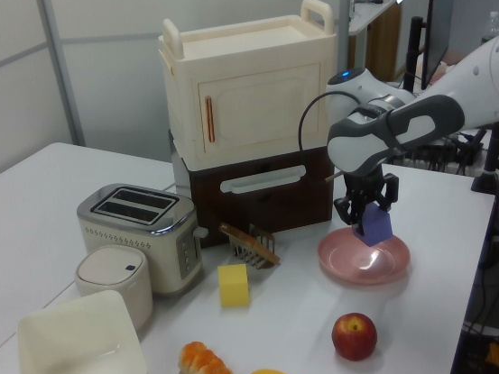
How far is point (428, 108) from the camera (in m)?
0.761
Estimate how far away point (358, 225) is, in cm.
115.5
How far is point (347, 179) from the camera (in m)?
1.094
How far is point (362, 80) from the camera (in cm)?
95.6
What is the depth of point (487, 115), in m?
0.734
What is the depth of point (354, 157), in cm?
89.4
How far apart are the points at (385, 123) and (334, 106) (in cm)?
18.4
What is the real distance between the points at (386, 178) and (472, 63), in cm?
42.0
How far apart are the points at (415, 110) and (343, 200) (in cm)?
35.8
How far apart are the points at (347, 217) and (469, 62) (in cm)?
45.2
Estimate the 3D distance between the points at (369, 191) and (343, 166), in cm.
22.1
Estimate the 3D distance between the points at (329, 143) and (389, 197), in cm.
30.1
